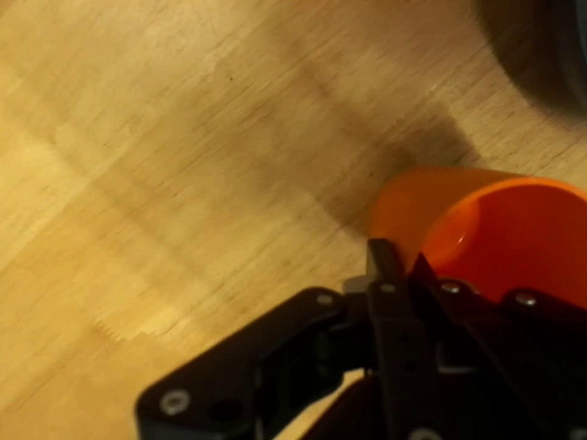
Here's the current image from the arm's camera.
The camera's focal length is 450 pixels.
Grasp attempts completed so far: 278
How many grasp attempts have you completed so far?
278 grasp attempts

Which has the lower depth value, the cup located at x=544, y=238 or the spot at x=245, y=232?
The cup located at x=544, y=238.

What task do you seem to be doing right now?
I seem to be gripping or reaching for an orange cup with my gripper.

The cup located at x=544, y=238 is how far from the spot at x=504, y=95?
0.076 meters.

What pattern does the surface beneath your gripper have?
Light brown wood grain

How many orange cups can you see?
There is one orange cup in view.

